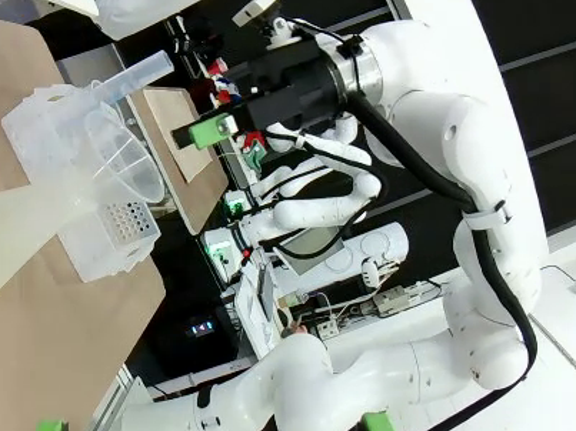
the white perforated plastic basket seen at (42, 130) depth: 653 millimetres
